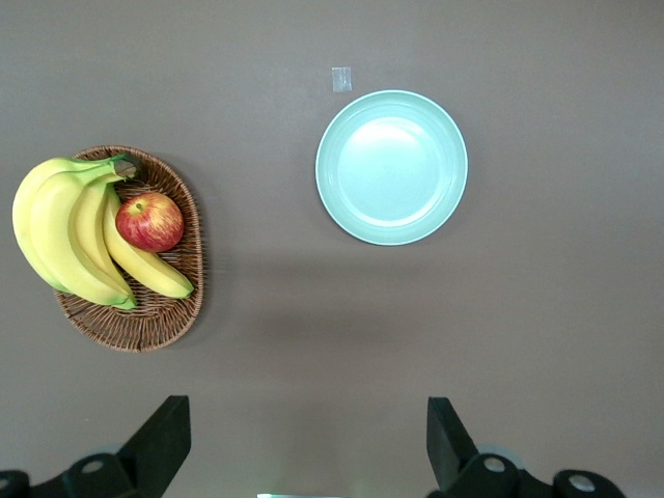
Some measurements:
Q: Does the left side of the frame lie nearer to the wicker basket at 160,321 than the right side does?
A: yes
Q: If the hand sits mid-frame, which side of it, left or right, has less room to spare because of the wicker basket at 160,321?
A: left
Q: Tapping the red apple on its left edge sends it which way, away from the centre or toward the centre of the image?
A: toward the centre
